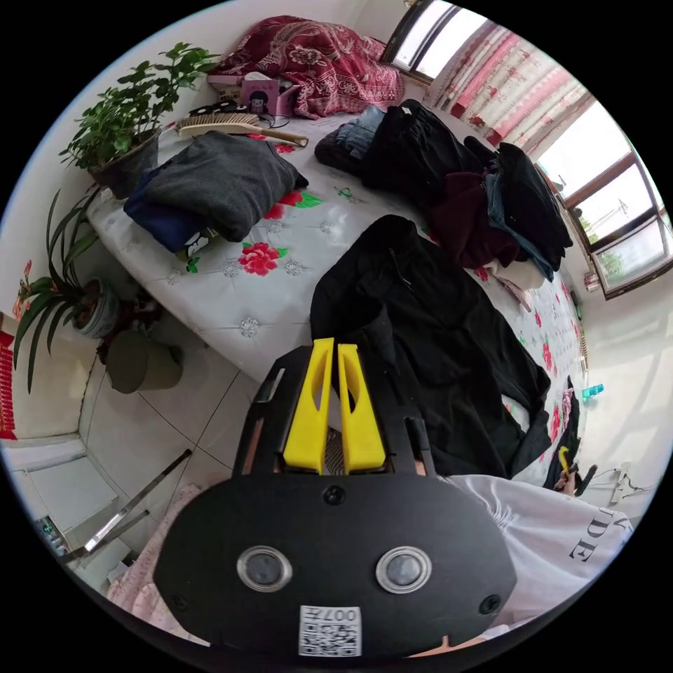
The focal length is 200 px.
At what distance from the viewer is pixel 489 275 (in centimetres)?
55.0

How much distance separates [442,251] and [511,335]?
0.343m

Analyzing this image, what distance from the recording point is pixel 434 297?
393 millimetres

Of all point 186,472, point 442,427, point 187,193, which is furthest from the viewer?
point 186,472

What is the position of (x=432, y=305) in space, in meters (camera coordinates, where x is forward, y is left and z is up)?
(0.390, -0.202, 0.076)

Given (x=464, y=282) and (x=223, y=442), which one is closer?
(x=464, y=282)

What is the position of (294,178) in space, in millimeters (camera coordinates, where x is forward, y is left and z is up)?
(322, 93, 338)

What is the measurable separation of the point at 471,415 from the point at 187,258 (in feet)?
2.226

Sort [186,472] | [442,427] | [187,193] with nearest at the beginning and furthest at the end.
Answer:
1. [187,193]
2. [442,427]
3. [186,472]

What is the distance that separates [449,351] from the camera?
383mm

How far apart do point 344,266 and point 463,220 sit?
402 millimetres

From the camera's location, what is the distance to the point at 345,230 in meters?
0.418

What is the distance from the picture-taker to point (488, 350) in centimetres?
42.7

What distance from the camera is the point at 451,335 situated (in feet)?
1.254

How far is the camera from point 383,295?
0.364 m

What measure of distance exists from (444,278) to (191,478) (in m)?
1.579

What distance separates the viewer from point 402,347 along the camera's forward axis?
0.353 m

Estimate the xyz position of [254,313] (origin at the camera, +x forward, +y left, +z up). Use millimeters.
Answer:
(319, 146, 48)

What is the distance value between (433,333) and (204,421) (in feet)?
4.027

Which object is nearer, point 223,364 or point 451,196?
point 451,196

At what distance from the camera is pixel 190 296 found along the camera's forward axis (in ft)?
0.968

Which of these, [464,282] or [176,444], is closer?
[464,282]

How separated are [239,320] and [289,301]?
9.6 centimetres
